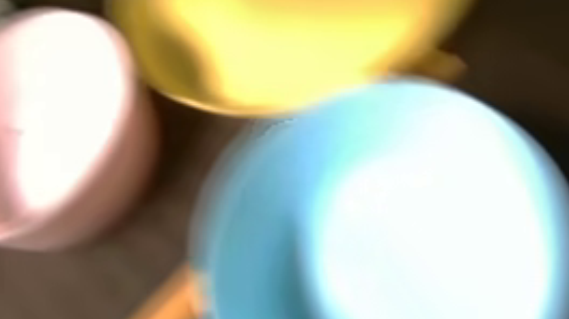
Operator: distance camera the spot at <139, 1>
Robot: Maybe 370 millimetres.
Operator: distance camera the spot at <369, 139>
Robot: Maybe 262 millimetres.
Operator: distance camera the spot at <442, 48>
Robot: Maybe 306 millimetres.
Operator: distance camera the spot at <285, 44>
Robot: Maybe 337 millimetres.
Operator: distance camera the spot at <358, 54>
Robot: Maybe 317 millimetres.
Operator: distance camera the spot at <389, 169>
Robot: Maybe 268 millimetres.
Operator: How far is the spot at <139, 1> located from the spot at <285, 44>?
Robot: 91 millimetres
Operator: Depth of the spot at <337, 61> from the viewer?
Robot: 321 millimetres, roughly.
